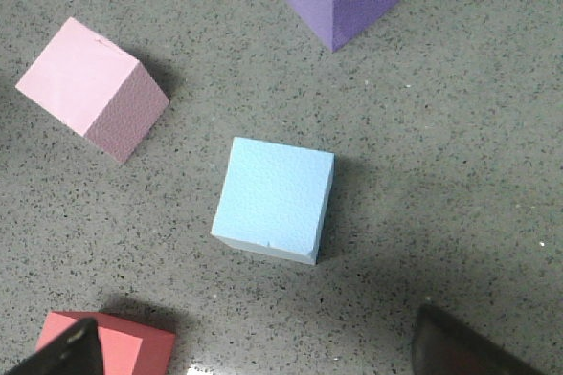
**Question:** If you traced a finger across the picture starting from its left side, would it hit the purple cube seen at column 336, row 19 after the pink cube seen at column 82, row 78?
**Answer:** Yes

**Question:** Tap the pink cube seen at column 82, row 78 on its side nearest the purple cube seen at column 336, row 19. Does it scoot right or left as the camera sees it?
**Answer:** Left

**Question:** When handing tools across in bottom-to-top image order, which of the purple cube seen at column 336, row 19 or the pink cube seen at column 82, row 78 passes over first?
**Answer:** The pink cube

